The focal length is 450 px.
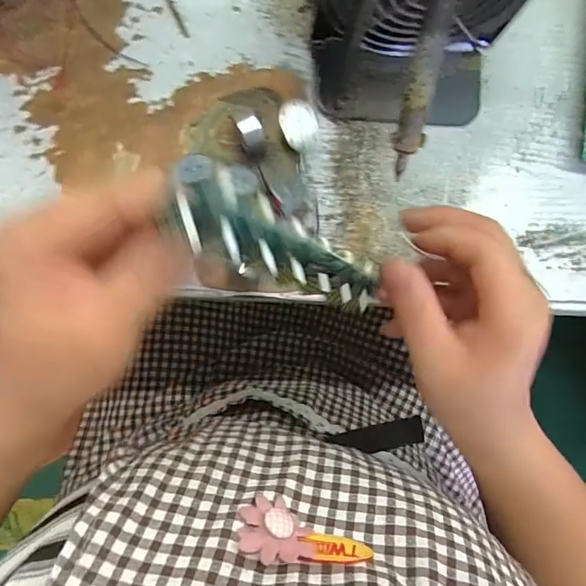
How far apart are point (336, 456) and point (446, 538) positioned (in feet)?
0.231

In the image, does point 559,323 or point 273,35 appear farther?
point 559,323

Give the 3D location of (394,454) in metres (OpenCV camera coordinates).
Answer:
(0.088, 0.141, 0.379)

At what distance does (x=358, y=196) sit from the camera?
294 mm

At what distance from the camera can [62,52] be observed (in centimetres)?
28.5

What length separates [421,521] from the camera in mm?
220

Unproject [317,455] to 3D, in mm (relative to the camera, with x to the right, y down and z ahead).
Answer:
(14, 93, 251)

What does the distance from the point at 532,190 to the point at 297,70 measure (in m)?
0.174

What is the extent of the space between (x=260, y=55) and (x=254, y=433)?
0.237m

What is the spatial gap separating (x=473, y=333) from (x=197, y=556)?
16.0cm

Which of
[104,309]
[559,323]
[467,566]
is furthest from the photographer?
[559,323]

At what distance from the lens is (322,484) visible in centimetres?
23.5

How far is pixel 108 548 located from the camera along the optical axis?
0.605 feet

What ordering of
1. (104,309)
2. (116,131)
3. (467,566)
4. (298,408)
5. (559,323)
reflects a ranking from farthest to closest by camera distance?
(559,323)
(298,408)
(116,131)
(467,566)
(104,309)

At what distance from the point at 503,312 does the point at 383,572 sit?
0.425 ft

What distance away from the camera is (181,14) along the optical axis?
0.964ft

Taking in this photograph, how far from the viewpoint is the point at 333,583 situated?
0.605 feet

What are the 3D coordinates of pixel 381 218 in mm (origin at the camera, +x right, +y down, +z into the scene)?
(58, -48, 294)

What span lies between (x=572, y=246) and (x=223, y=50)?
26.4cm

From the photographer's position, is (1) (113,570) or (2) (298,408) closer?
(1) (113,570)

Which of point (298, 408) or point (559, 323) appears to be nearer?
point (298, 408)

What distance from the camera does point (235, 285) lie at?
0.284 m

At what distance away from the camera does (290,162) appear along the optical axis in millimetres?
290
